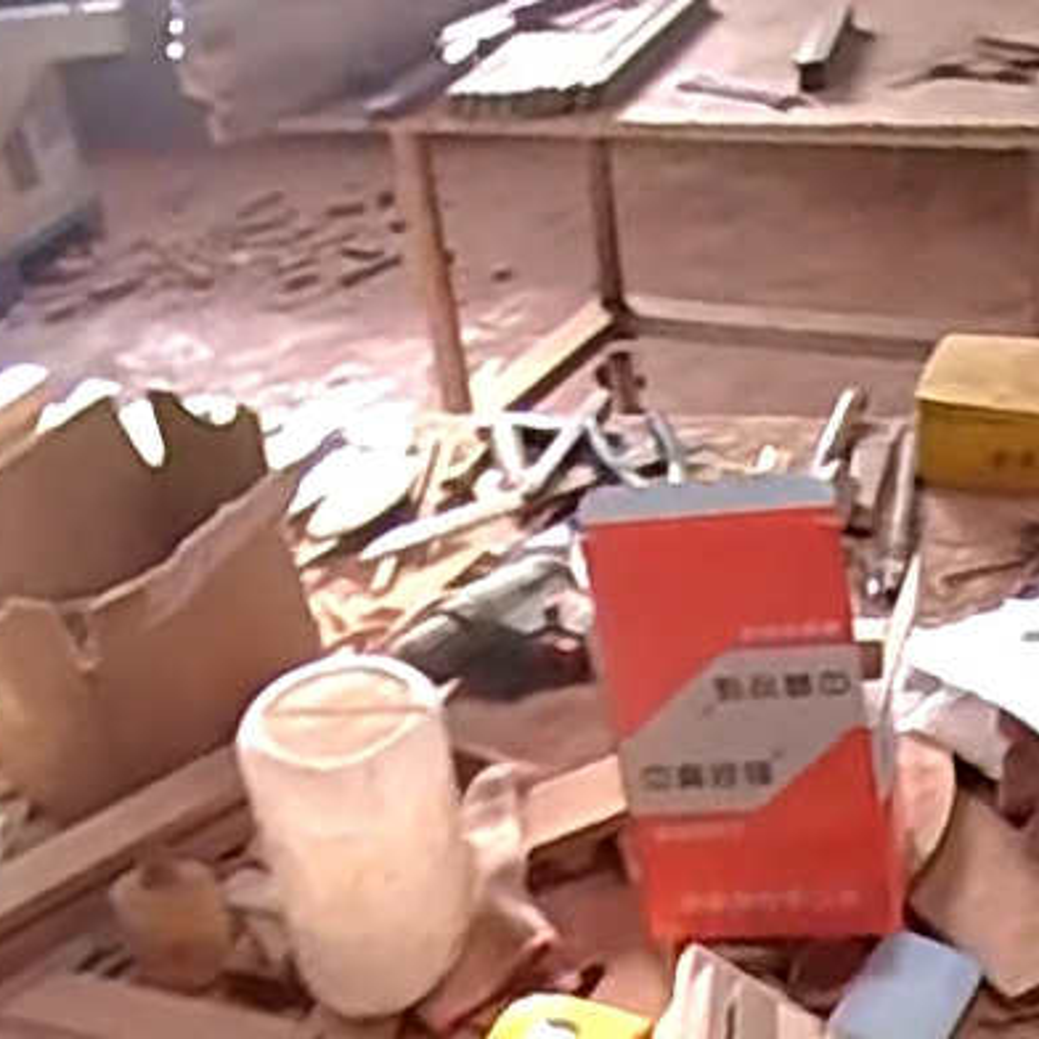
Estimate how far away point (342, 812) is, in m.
0.783
